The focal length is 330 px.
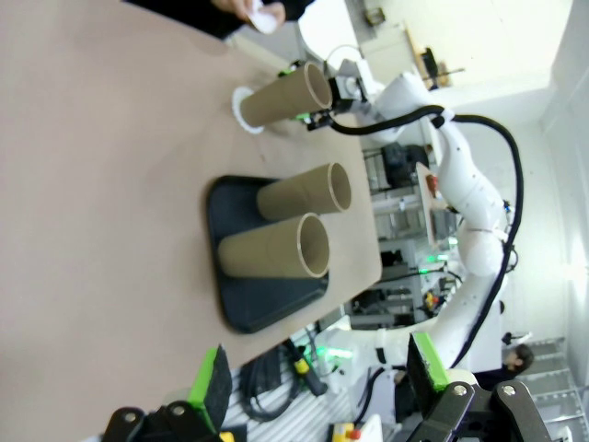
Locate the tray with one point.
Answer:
(241, 299)

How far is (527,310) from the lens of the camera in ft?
12.91

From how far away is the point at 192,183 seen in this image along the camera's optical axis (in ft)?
1.60

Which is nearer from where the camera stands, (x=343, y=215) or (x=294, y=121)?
(x=294, y=121)

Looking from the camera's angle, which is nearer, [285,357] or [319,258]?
[319,258]

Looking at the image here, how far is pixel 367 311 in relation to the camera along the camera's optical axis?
2939 millimetres

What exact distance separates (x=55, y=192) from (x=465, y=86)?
396.7 cm

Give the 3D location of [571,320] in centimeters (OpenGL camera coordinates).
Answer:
(394.2, -136.7, -347.9)

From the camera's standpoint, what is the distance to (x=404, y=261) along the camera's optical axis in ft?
7.75

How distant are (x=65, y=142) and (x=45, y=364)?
0.25m

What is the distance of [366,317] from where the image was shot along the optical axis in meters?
2.71

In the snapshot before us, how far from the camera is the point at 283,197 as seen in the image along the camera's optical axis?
568 millimetres

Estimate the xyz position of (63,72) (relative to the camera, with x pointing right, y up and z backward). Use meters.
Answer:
(-0.290, 0.191, -0.316)

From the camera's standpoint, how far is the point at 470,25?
145.05 inches

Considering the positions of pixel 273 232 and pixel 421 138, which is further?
pixel 421 138

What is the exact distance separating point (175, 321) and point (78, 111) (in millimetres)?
303

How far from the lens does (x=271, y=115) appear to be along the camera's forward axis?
58.8cm

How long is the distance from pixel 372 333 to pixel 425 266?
61.53 inches
